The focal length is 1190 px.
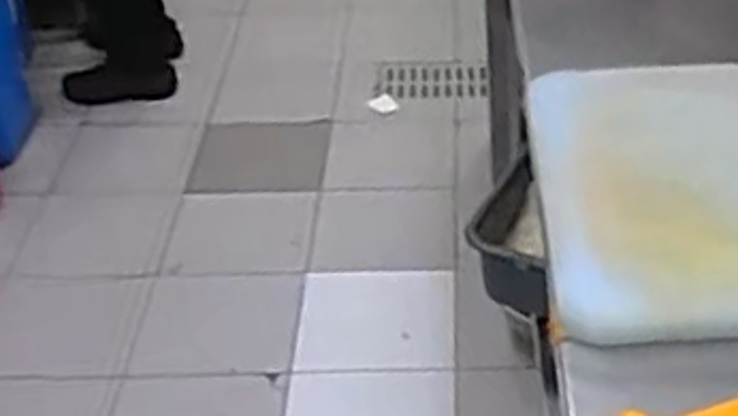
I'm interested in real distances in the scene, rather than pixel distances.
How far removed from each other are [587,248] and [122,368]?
4.945ft

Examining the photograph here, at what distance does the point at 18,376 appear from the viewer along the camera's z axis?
230.3cm

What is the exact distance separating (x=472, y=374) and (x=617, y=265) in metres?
1.217

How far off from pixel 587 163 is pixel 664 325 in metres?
0.204

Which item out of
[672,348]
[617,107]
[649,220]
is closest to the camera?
[672,348]

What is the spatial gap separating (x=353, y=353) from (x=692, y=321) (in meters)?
1.358

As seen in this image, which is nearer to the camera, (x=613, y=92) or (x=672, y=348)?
(x=672, y=348)

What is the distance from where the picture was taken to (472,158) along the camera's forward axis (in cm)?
283.5

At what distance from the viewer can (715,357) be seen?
91.2 centimetres

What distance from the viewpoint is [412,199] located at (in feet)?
9.203

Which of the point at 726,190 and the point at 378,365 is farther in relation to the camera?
the point at 378,365

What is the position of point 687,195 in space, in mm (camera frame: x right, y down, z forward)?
(287, -12, 1050)

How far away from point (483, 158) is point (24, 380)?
3.767 ft

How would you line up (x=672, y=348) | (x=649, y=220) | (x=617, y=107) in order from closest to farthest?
(x=672, y=348)
(x=649, y=220)
(x=617, y=107)

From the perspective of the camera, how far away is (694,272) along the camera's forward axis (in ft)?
3.165

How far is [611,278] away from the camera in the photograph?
95.0 centimetres

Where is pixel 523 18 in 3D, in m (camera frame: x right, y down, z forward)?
(0.229, -0.280, 1.756)

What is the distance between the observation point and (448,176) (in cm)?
277.2

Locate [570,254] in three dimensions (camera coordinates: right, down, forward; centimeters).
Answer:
(16.5, 3.8, 96.3)

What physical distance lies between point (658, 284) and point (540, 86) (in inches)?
12.49

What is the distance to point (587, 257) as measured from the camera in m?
0.967

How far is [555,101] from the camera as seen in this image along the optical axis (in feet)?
3.788

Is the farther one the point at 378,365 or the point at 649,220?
the point at 378,365
